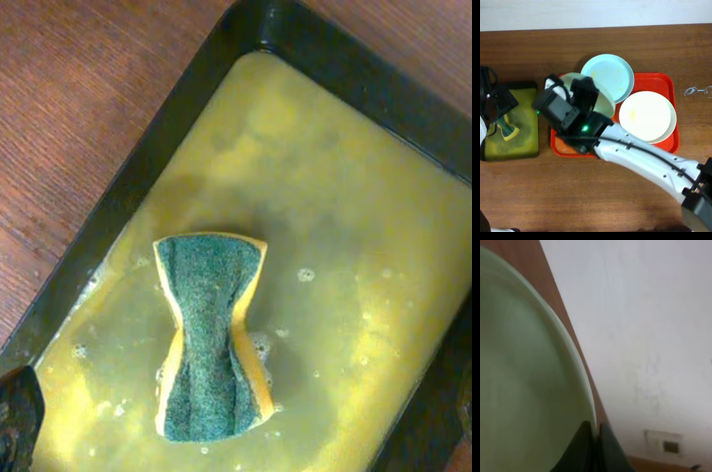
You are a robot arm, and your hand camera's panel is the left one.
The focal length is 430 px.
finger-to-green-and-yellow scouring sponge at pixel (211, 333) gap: 9.2 centimeters
